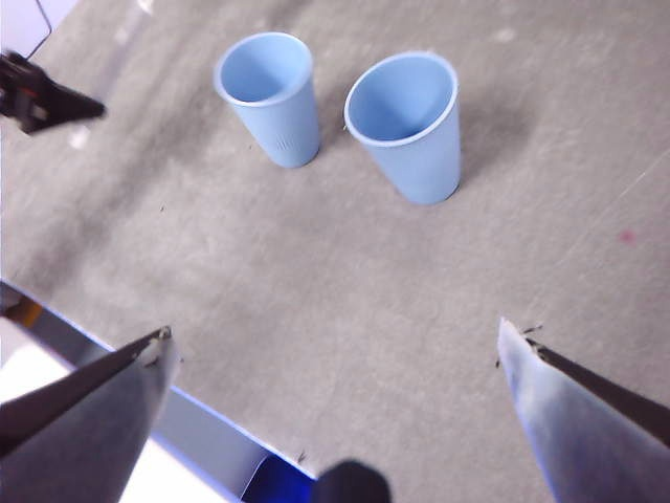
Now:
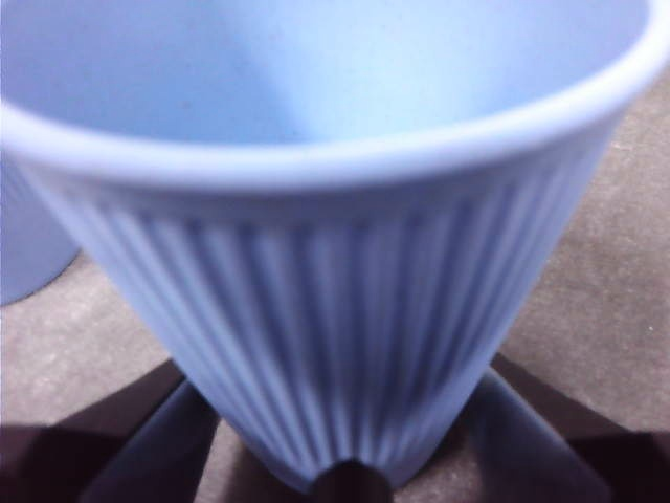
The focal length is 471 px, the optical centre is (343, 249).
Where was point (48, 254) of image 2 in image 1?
[310, 147]
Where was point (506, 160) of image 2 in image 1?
[443, 121]
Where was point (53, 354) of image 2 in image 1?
[323, 182]
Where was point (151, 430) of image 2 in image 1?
on the gripper
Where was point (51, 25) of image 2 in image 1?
[357, 99]
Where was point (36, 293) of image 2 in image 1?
[304, 163]
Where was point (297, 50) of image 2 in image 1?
[401, 80]
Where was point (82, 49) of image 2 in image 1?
[361, 101]
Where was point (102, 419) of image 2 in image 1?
on the gripper
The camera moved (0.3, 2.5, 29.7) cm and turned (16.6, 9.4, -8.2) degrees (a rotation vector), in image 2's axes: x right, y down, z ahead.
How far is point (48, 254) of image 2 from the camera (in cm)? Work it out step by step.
Same point in image 1: (310, 147)
Lens distortion: small
With the camera's turn undone = (310, 147) rotated by (-16.6, -9.4, 8.2) degrees = (237, 275)
Parallax in x = 237 - 48 = 189 px
Pixels from centre = 237 - 343 = -106 px
Depth = (focal length * move right - pixels from centre * move ahead) / parallax = (471 * 0.3 - (-106) * 29.7) / 189 = (141.3 - (-3148.2)) / 189 = 3289.5 / 189 = 17.4 cm
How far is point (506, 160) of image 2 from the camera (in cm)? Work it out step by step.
Same point in image 1: (443, 121)
Lens distortion: small
With the camera's turn undone = (443, 121) rotated by (-16.6, -9.4, 8.2) degrees = (369, 271)
Parallax in x = 369 - 506 = -137 px
Pixels from centre = 369 - 343 = 26 px
Depth = (focal length * move right - pixels from centre * move ahead) / parallax = (471 * 0.3 - 26 * 29.7) / (-137) = (141.3 - 772.2) / (-137) = -630.9 / (-137) = 4.6 cm
